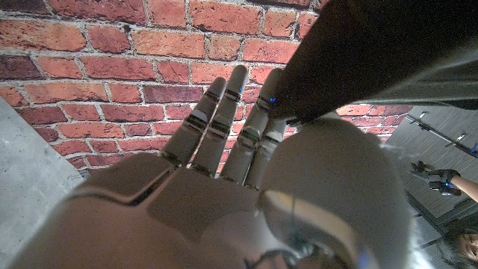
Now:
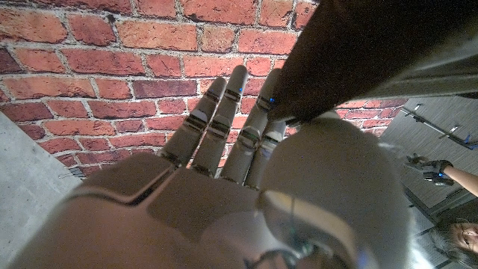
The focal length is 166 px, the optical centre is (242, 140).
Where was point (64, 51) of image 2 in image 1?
[82, 59]
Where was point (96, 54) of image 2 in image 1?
[111, 61]
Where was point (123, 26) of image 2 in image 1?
[138, 35]
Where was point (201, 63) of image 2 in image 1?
[207, 70]
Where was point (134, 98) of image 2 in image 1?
[144, 102]
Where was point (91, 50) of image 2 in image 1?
[107, 57]
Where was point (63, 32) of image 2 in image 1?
[82, 41]
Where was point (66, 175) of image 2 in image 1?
[76, 177]
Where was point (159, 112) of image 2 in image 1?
[166, 117]
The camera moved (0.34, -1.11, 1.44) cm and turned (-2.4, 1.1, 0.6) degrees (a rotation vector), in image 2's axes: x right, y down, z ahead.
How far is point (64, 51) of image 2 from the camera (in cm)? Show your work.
Same point in image 1: (82, 59)
Lens distortion: small, but non-square pixels can throw off triangulation
Estimated depth ≈ 41.0 cm
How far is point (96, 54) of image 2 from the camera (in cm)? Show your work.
Same point in image 1: (111, 61)
Lens distortion: small, but non-square pixels can throw off triangulation
Estimated depth ≈ 42.6 cm
